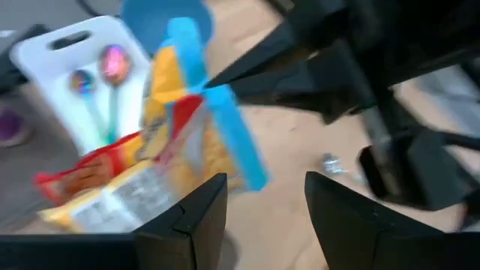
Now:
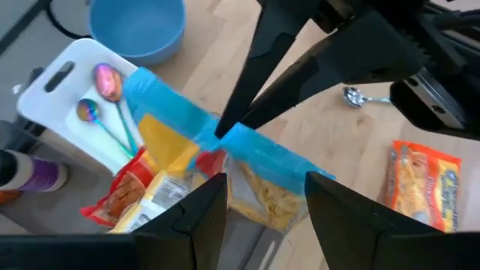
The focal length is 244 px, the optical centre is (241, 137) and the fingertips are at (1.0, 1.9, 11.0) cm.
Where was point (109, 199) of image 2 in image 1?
[69, 175]
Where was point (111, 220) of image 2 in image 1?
[61, 198]
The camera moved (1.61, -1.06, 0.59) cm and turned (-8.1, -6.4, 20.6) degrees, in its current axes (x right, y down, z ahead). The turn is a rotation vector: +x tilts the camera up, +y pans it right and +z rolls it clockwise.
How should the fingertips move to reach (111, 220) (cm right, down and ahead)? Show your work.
Match in image 1: (61, 198)
Lens distortion: small
Without the rotation = (61, 198) rotated by (8.1, 6.4, -20.6) degrees = (128, 209)
Disparity in x = 128 - 111 = 17 px
Pixels from centre = 128 - 241 = -113 px
Depth = (focal length * move right - pixels from centre * move ahead) / disparity = (244 * 1.61 - (-113) * 0.59) / 17 = (392.84 - (-66.67)) / 17 = 459.51 / 17 = 27.0 cm
Right of the camera ≈ -14.6 cm
Down from the camera ≈ 9.4 cm
From the fingertips = (right, down, depth) - fingertips = (-14.6, 9.4, 27.0) - (1.0, 1.9, 11.0) = (-15.6, 7.5, 16.0) cm
Would closing now pinch that exact spot? no
